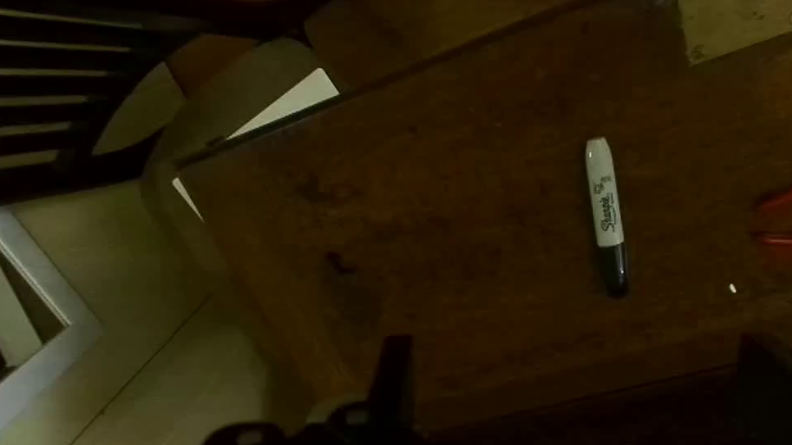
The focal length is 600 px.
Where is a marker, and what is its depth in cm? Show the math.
Pixel: (598, 152)
Edges: (597, 138), (617, 296)
Apparent size = sqrt((617 - 597)^2 + (296 - 138)^2) = 159 px
Physical size: about 13.3 cm
Depth = focal length * physical size / apparent size = 600 * 13.3 / 159 = 50.2 cm
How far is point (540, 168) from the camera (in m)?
0.48
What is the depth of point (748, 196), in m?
0.47
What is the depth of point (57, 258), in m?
0.67
